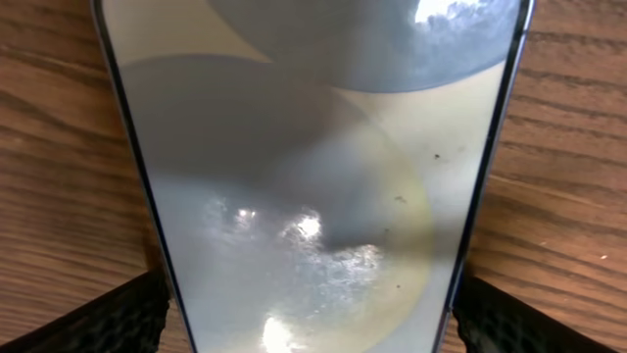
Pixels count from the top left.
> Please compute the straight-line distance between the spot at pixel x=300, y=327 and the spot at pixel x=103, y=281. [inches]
2.5 in
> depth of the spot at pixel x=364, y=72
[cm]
5.9 cm
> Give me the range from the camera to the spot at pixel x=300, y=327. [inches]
3.7 in
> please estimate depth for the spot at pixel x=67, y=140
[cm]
7.5 cm
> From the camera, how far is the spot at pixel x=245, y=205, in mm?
75 mm
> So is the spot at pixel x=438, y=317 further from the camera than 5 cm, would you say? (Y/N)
Y
